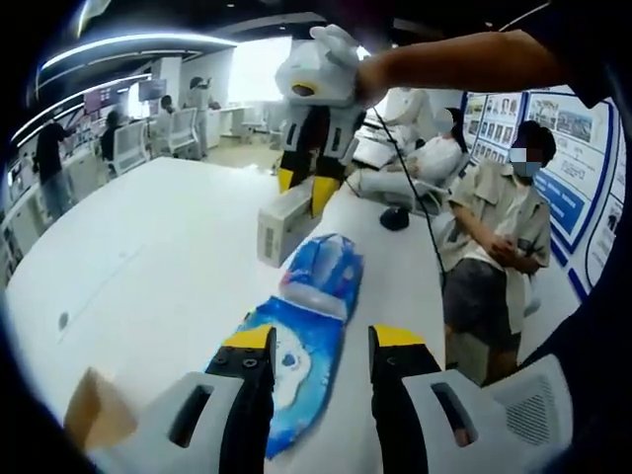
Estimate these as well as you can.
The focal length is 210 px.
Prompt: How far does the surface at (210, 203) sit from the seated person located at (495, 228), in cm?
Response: About 100.7 centimetres

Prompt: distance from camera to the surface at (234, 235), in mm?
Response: About 381 millimetres

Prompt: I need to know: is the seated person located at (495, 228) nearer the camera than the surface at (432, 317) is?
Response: No

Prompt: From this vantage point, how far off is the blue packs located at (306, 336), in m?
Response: About 0.216 metres

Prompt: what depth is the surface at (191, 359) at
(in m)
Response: About 0.183 metres

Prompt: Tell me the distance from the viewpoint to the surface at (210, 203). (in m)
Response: About 0.459 metres

